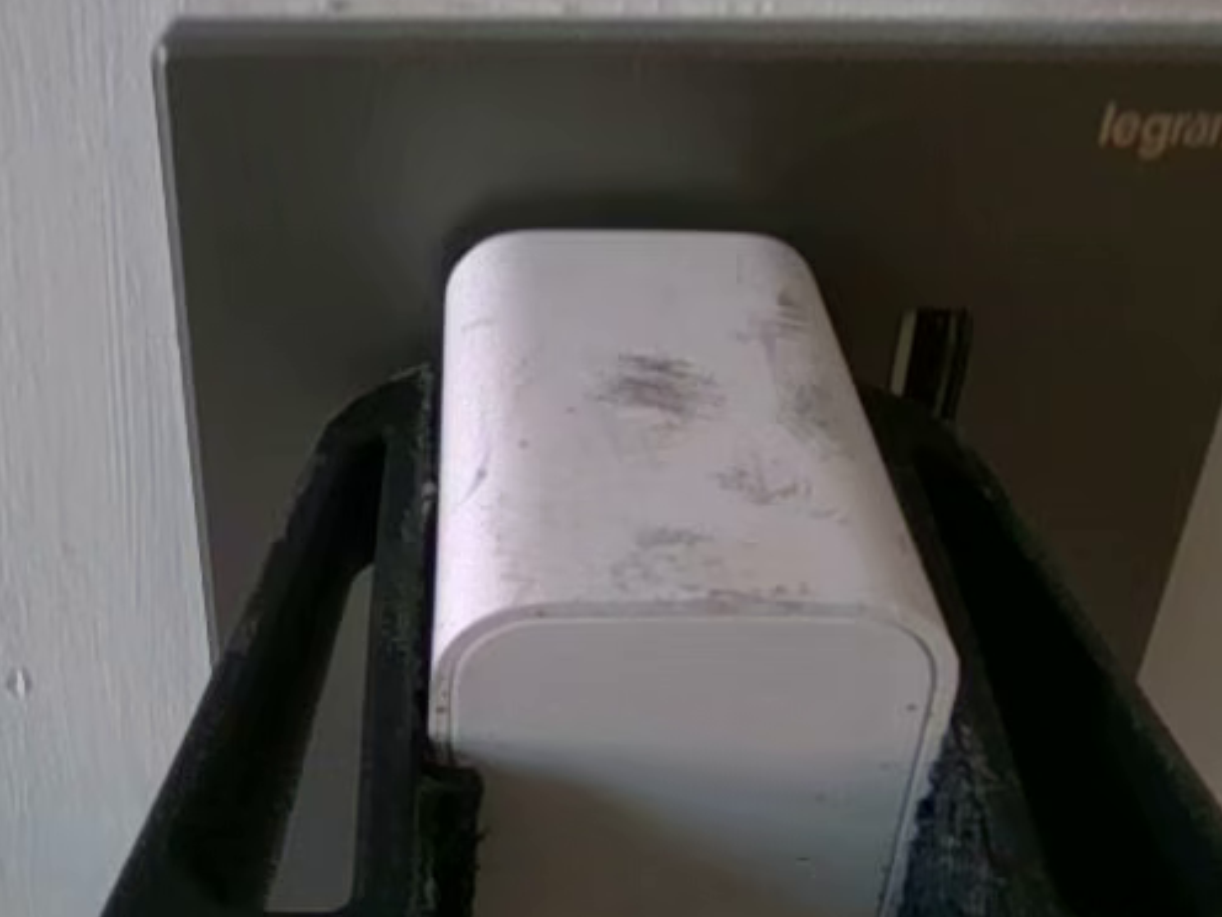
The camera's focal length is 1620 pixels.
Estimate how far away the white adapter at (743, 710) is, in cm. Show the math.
Physical size ≈ 3.0 cm
Edge pixels: (429, 703), (947, 716)
Apparent size = √((947 − 429)² + (716 − 703)²) = 518 px
Distance from the camera = focal length × physical size ÷ apparent size = 1620 × 3.0 ÷ 518 = 9.4 cm
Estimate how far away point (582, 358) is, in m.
0.11
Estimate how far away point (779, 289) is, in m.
0.12
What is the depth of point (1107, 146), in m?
0.12
